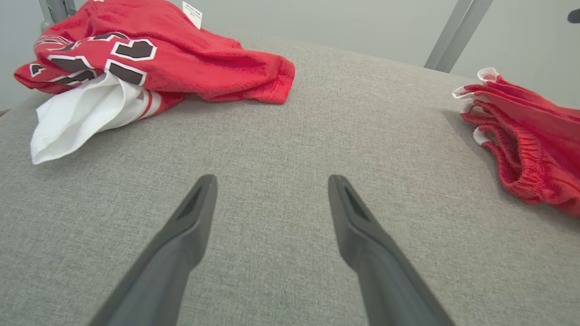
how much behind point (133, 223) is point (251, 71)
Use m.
Around 0.097 metres, I think.

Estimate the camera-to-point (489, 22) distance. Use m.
Roughly 0.695 metres from the viewpoint.

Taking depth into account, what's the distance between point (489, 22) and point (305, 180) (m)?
That's roughly 0.752 metres.

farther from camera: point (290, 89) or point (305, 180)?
point (290, 89)

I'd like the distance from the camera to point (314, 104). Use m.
Depth: 0.295 metres.

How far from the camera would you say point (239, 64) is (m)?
Roughly 0.264 metres.

